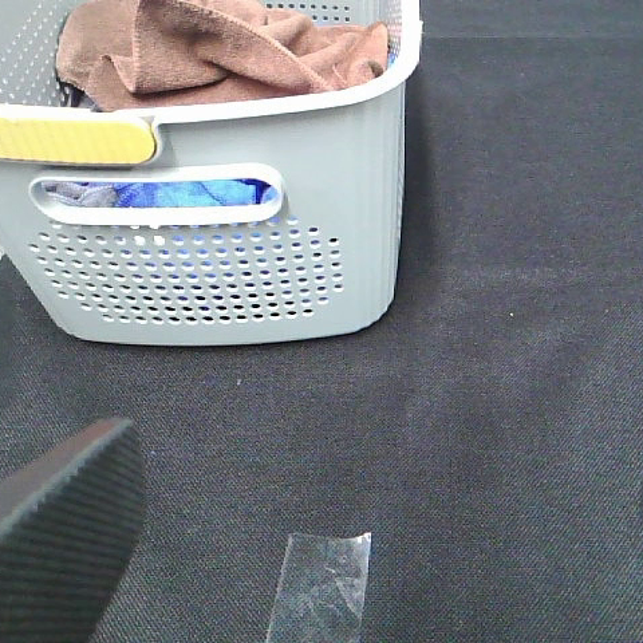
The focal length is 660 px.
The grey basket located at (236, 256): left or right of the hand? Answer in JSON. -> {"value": "left"}
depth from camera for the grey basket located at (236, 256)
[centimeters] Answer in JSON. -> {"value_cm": 36.6}
